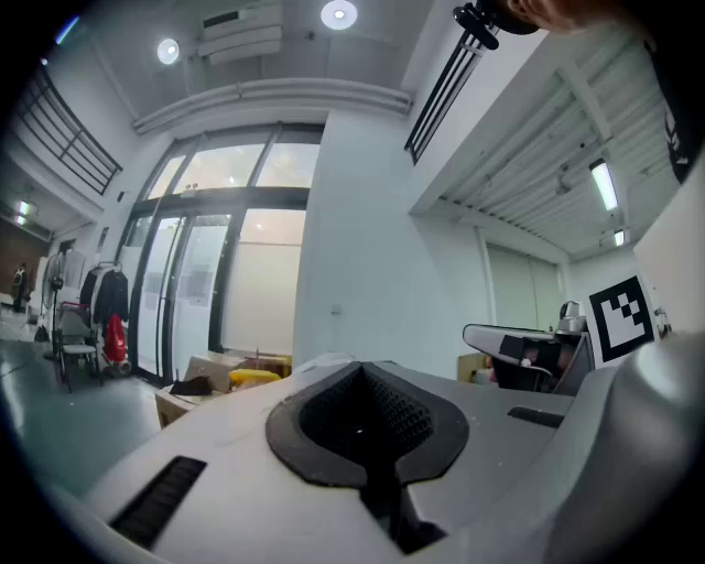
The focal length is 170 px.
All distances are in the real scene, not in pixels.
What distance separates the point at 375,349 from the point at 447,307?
952 mm

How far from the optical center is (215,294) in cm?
156.9

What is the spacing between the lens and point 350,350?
1454 millimetres

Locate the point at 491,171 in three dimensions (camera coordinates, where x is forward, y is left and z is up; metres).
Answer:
(1.381, -1.549, 1.223)

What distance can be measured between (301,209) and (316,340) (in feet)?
5.31

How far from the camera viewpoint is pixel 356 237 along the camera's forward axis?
169.6 cm

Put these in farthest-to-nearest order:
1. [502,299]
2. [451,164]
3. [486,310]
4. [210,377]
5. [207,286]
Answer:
1. [502,299]
2. [486,310]
3. [207,286]
4. [451,164]
5. [210,377]

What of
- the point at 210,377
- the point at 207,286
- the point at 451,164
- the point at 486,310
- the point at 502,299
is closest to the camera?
the point at 210,377

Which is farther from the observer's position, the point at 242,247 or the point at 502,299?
the point at 502,299

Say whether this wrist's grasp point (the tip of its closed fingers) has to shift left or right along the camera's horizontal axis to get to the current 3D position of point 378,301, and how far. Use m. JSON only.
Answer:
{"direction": "right", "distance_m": 0.215}

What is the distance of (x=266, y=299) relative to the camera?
1.72 meters

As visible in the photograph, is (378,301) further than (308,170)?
No

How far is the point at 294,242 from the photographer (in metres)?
1.92

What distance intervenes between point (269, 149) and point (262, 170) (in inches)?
19.41

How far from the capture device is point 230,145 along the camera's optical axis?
2.08 m

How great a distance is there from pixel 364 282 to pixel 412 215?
105.4 cm

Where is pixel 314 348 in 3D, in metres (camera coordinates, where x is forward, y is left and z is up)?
(1.398, 0.363, -0.623)

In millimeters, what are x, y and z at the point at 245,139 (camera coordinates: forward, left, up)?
(2163, 1998, 2533)

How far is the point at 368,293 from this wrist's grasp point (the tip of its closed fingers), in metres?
1.49

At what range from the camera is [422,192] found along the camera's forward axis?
160.8cm

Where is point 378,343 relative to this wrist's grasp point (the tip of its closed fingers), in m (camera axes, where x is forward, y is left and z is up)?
(1.401, -0.210, -0.557)

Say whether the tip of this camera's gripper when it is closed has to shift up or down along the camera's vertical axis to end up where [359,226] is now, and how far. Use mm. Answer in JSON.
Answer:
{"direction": "up", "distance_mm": 612}

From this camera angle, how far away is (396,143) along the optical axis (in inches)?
86.45

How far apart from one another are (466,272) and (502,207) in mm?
1272

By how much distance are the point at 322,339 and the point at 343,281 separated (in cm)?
57.2

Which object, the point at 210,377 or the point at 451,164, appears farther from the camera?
the point at 451,164

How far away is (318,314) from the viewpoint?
1471mm
